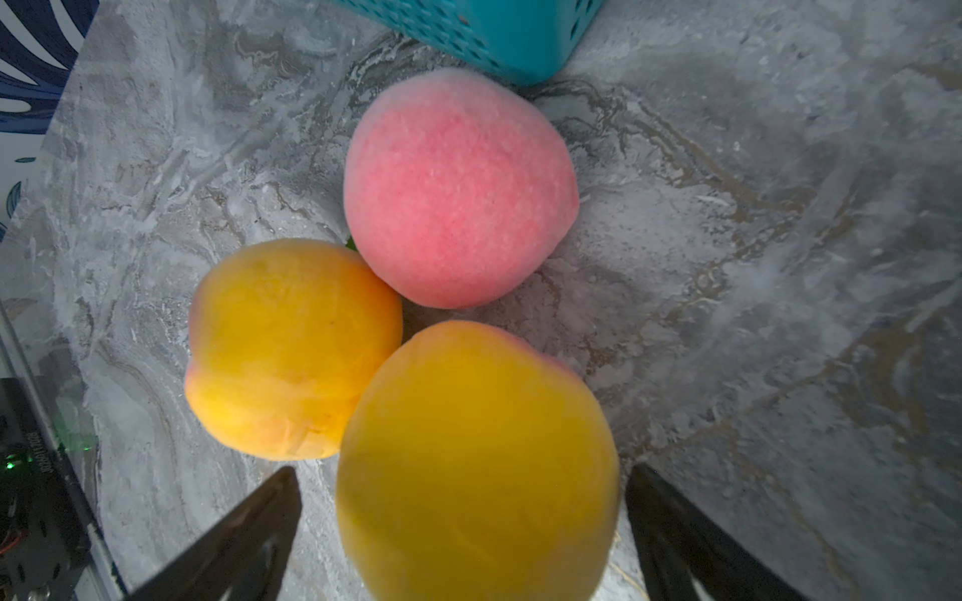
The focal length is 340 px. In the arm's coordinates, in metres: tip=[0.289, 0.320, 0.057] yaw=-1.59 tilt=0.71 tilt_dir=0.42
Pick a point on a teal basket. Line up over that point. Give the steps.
Teal basket: at (516, 38)
Spot straight below the gripper: (468, 485)
Gap right in the picture: about 0.014 m
Gap up in the picture: about 0.138 m
Picture right, in the arm's axes = (cos(yaw), sin(yaw)) = (cos(-1.59), sin(-1.59)) = (-0.019, -1.000)
Picture up, in the arm's axes = (-sin(yaw), cos(yaw)) = (1.000, -0.019)
Move = gap right * picture right + gap up * picture up = 0.014 * (-0.019, -1.000) + 0.138 * (1.000, -0.019) = (0.138, -0.017) m
Goal = tip + move = (0.289, 0.320) + (0.138, -0.017) = (0.427, 0.303) m
Length of the move = sqrt(0.138^2 + (-0.017)^2) = 0.139 m
Lined up already (within 0.02 m)? 0.139 >= 0.02, so no
